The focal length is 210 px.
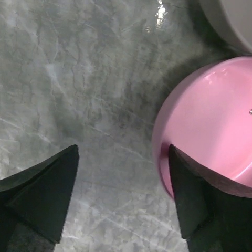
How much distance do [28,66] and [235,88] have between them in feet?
0.458

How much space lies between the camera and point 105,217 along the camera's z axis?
0.201 m

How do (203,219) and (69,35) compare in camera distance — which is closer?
(203,219)

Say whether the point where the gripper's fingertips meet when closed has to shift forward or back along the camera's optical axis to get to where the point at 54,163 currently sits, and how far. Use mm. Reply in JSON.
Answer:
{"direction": "back", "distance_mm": 42}

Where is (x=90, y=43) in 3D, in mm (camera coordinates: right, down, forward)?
(-22, -52, 129)

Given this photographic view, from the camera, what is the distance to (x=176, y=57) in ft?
0.447

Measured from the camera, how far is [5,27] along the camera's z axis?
12.2 centimetres

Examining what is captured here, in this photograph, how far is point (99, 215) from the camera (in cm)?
20.0

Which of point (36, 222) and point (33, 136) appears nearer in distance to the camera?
point (36, 222)

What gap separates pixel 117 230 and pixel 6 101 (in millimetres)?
160

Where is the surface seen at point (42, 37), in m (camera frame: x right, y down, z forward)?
(-0.051, -0.054, 0.126)

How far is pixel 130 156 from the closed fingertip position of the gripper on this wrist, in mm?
23

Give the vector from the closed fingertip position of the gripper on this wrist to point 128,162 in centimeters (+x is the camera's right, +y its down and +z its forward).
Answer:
(0.5, 1.3, 2.4)

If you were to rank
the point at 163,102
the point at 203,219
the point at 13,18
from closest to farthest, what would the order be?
the point at 203,219
the point at 13,18
the point at 163,102

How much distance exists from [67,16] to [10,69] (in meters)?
0.051

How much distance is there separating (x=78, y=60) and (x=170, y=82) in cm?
6.3

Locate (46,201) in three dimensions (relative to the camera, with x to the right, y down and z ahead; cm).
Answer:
(-3.6, 3.5, 9.5)

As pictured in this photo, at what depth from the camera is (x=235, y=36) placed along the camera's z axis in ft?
0.319

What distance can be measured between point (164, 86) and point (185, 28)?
1.53 inches

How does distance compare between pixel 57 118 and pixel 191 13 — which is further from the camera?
pixel 57 118

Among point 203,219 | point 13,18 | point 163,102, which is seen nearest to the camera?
point 203,219

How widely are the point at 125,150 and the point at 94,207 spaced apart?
0.225 ft

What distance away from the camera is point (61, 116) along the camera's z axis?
0.493 ft

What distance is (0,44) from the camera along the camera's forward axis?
126 mm

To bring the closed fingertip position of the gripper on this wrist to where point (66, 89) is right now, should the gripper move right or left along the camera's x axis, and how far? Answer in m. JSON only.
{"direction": "left", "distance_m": 0.038}

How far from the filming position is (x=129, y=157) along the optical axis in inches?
6.73

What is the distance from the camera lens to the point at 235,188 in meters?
0.073
